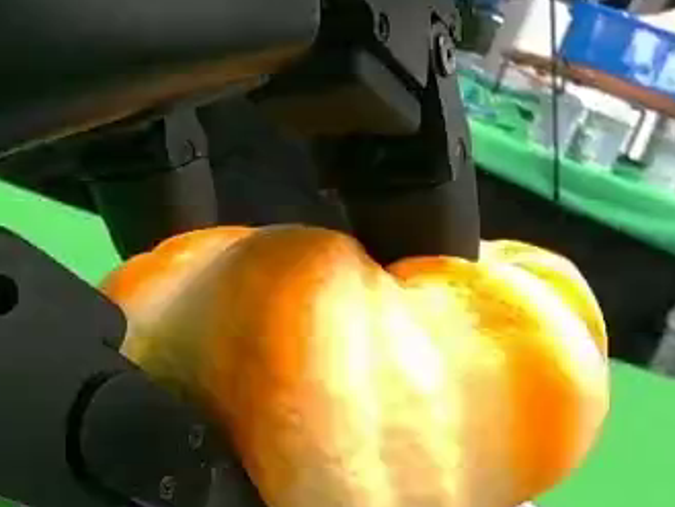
I want to know how far the point at (7, 448) is from the camera. -> 0.085 m
So how far away from us is the blue crate located at (671, 58) in this picture? -> 0.923 m
From where this photo was taken, how far away is the point at (626, 337)? -> 0.936 m
Measure the straight-line distance from the blue crate located at (671, 58) to the point at (331, 397). -> 0.927 m
Is the point at (331, 397) more than 0.06 m from where the picture was taken? Answer yes or no. -> yes
From where this photo was taken, how far away is the point at (526, 177)? -> 0.866 m
Compared with the point at (435, 159), is the point at (501, 216) farther from the camera? Answer yes or no. -> yes
